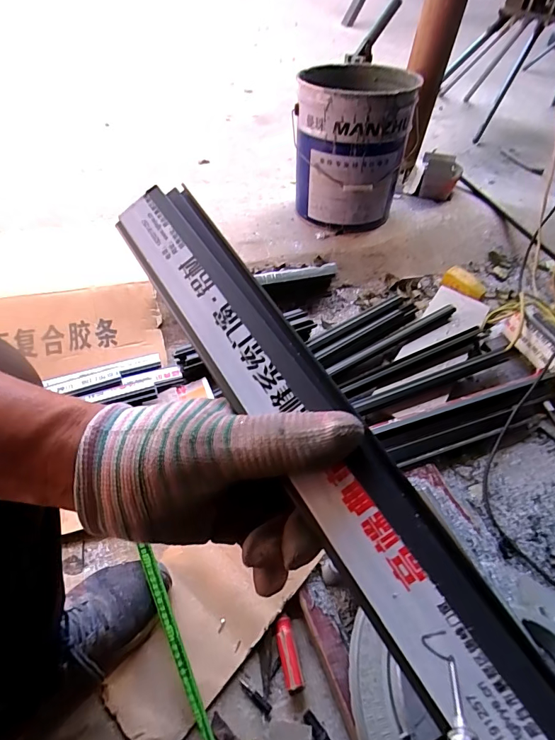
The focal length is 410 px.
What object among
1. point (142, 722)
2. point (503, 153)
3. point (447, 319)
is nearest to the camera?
point (142, 722)

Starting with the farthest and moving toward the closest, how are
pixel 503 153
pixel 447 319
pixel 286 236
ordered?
pixel 503 153 > pixel 286 236 > pixel 447 319

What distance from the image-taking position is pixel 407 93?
87.2 centimetres

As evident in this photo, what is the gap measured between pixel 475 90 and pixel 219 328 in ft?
7.205

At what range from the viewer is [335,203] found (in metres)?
1.036

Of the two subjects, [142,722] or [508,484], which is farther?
[508,484]

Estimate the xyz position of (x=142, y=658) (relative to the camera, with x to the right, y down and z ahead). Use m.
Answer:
(-0.181, 0.387, 0.549)

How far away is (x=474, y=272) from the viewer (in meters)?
1.111

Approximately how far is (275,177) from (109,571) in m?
1.211

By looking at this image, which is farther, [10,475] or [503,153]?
[503,153]

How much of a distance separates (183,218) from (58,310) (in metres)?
0.684

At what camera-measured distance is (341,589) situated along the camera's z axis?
595mm

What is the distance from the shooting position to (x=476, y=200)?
1.205 metres

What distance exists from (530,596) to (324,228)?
89.1 cm

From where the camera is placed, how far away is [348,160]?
37.68 inches

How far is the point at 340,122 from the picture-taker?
35.52 inches

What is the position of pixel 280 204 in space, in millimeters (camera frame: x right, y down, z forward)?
(9, -483, 1198)

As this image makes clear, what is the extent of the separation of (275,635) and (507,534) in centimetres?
42.2

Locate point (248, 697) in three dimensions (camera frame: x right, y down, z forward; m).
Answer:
(-0.039, 0.431, 0.540)

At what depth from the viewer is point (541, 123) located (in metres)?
1.707

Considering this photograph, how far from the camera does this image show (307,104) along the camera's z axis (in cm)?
93.4

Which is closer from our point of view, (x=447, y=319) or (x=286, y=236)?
(x=447, y=319)

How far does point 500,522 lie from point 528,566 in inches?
2.89
